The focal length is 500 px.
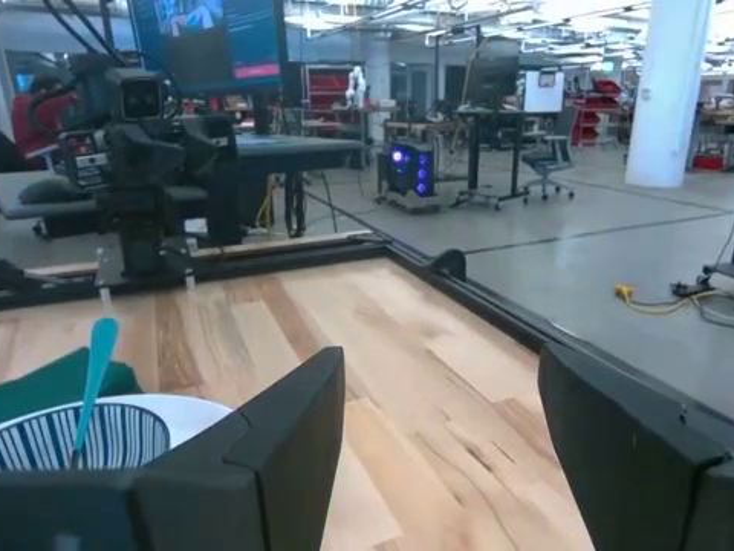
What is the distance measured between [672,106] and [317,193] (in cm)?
365.4

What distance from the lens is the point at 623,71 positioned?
16.703 ft

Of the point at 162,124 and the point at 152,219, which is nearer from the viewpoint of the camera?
the point at 162,124

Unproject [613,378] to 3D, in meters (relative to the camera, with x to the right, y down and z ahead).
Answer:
(0.042, 0.018, 0.082)

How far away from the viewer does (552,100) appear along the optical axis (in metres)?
4.622

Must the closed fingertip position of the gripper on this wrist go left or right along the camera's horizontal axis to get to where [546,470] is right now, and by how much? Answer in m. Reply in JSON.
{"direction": "right", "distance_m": 0.114}

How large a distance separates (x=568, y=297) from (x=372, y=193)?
302.7 centimetres

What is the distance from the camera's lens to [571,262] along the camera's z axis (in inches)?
134.88

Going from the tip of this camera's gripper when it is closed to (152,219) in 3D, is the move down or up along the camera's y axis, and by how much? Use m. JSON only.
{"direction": "up", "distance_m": 0.095}

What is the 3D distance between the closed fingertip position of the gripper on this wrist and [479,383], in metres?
0.375

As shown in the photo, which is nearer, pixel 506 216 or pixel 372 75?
pixel 506 216

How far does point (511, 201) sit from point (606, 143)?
156.2cm

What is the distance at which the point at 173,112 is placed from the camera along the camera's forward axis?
57.6 centimetres

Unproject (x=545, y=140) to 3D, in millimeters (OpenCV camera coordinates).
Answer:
(1878, -1425, 5106)

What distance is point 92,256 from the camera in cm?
99.8

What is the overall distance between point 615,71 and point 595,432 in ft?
19.905

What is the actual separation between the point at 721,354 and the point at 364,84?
155.56 inches

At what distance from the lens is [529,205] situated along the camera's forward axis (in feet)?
16.416

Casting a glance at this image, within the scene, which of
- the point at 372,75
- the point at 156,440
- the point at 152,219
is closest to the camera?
the point at 156,440

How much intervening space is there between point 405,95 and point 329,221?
65.30 inches

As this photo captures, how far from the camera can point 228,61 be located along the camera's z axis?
111.6 cm

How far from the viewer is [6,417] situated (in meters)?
0.408

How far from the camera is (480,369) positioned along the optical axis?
487 mm

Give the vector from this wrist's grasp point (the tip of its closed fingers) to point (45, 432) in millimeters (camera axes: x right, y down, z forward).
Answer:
(-219, 80, 211)

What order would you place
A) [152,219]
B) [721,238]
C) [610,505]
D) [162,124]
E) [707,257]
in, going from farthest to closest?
[721,238], [707,257], [152,219], [162,124], [610,505]

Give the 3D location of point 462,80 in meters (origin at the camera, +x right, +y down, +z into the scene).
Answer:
(0.946, -1.922, 4.829)
